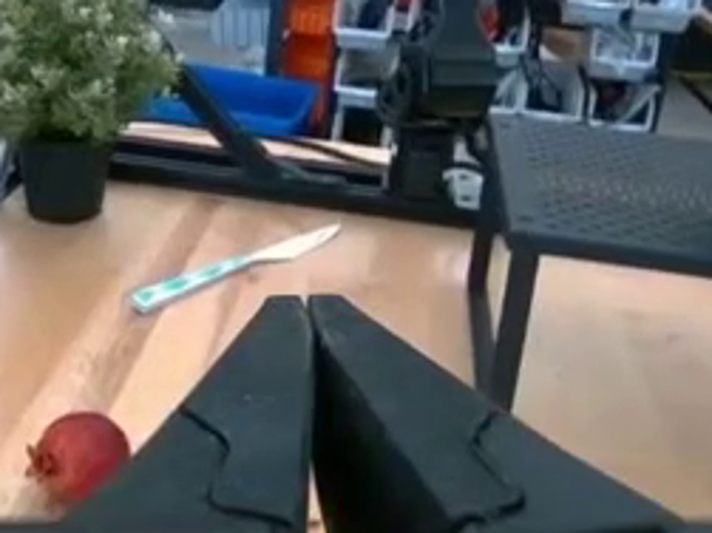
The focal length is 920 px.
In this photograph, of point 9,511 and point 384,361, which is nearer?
point 384,361

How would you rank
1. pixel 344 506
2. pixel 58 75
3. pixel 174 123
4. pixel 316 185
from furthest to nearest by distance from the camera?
1. pixel 174 123
2. pixel 316 185
3. pixel 58 75
4. pixel 344 506

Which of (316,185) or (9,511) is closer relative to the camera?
(9,511)

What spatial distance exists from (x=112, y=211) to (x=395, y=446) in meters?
0.745

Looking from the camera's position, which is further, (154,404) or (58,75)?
(58,75)

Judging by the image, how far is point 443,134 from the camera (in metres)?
0.828

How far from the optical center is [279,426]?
2.84 inches

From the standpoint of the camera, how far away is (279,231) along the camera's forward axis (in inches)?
31.08

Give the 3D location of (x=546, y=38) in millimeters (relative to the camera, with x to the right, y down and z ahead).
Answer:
(492, -608, 2477)

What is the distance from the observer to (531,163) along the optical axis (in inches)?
23.86

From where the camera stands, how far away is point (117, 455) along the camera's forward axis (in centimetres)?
45.7

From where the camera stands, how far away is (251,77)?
8.779ft

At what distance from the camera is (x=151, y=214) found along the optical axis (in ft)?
2.578

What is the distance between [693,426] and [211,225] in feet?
1.294

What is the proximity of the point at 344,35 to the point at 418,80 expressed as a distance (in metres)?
1.748

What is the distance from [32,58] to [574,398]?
0.441m

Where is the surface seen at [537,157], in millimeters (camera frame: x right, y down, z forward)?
(115, -73, 619)

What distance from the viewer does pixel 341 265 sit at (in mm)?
750

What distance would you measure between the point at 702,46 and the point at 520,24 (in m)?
0.441

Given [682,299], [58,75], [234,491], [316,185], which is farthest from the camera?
[316,185]

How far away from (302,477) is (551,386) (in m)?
0.582

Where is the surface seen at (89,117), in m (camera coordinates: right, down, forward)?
(-0.199, -0.111, 0.656)

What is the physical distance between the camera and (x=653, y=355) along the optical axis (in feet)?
2.258
